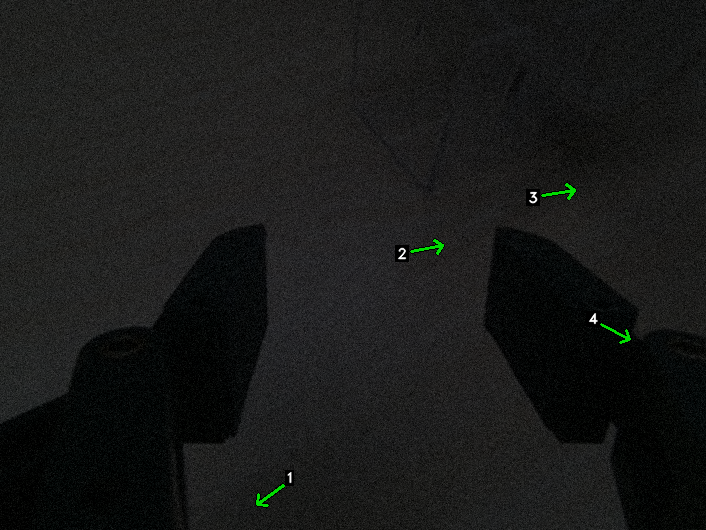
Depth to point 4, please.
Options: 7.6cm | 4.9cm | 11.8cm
7.6cm
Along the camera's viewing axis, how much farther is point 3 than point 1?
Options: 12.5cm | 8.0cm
8.0cm
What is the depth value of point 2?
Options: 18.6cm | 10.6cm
18.6cm
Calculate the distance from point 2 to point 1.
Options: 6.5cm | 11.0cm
11.0cm
